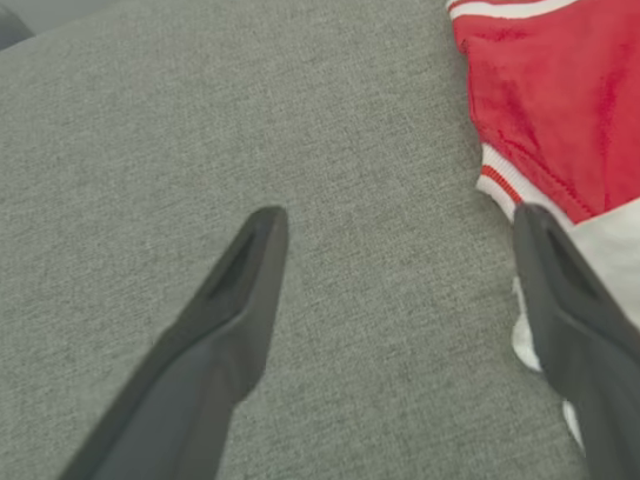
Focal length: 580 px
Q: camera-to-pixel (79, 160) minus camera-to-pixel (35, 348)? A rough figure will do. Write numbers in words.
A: three centimetres
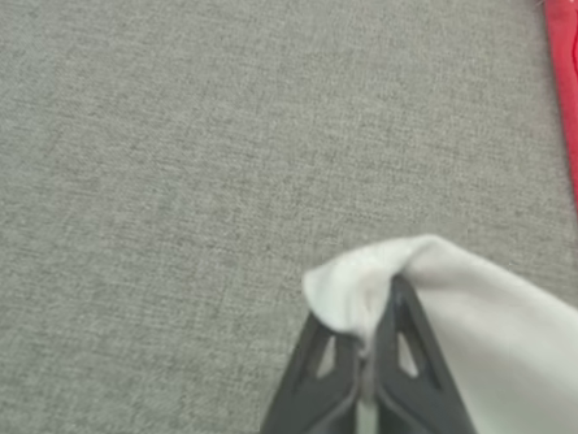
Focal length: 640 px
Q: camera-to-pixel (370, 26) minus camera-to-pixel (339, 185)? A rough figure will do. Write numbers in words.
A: six centimetres
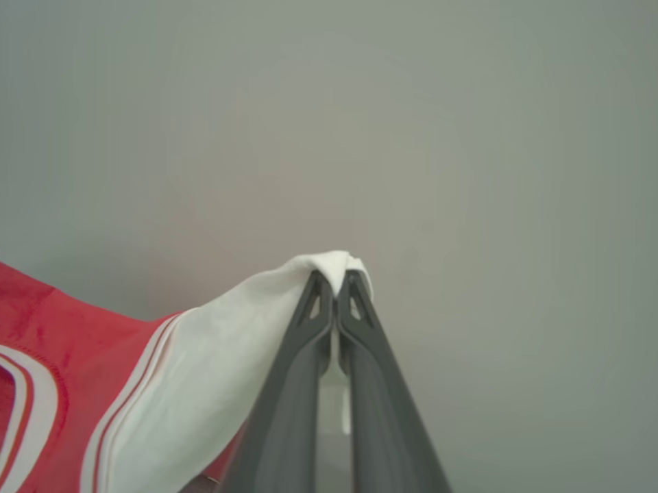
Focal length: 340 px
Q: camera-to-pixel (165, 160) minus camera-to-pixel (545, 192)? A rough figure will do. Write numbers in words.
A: nine centimetres
